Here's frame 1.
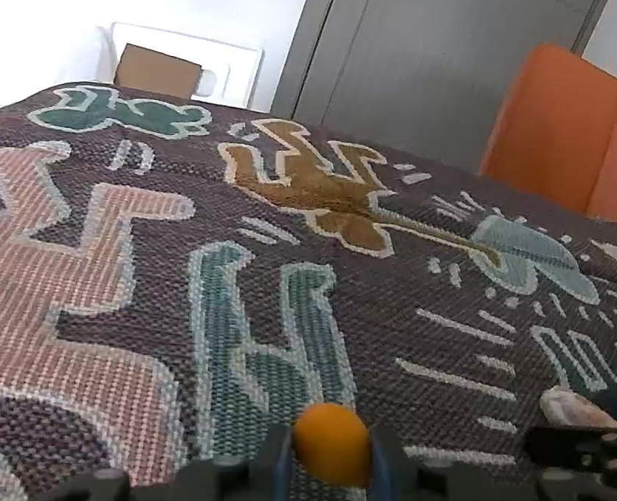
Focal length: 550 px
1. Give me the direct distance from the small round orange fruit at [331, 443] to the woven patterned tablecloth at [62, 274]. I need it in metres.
About 0.145 meters
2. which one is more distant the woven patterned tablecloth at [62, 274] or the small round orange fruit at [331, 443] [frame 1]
The woven patterned tablecloth
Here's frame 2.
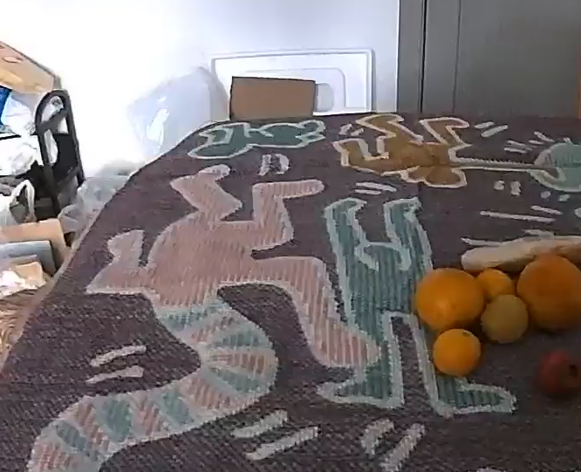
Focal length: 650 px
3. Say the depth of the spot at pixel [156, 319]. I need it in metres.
About 0.383 meters
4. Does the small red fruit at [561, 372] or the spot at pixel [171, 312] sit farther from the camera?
The spot at pixel [171, 312]
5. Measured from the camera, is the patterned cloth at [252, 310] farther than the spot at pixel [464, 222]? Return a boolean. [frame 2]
False
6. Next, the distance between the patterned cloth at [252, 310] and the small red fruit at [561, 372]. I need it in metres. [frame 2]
About 0.181 meters
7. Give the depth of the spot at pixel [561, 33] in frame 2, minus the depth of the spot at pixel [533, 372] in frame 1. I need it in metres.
1.467 meters
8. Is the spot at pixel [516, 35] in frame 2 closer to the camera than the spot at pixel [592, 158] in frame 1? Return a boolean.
False
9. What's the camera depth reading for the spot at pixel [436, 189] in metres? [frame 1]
About 0.434 meters
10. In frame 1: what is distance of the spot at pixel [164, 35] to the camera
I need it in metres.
About 1.503 meters
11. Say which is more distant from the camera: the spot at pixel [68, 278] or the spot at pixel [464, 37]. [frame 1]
The spot at pixel [464, 37]
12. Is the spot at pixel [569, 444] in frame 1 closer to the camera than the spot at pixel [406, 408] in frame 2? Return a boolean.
True
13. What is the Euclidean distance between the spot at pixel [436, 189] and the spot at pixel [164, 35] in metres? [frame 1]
About 1.334 meters
